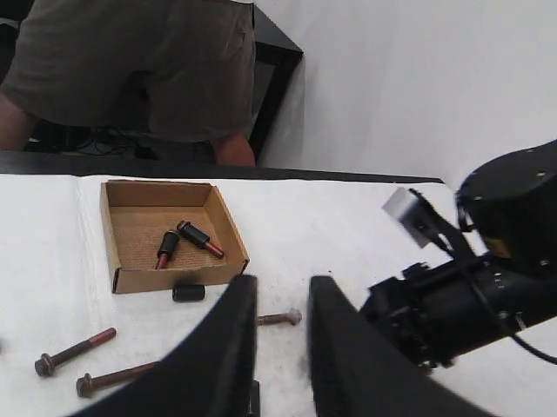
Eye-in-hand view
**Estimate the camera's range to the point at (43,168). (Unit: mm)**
approximately 590 mm

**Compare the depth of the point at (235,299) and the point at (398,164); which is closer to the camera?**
the point at (235,299)

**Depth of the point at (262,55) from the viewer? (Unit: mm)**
approximately 1365 mm

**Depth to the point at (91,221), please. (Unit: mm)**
approximately 539 mm

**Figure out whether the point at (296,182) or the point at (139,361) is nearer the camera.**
the point at (139,361)

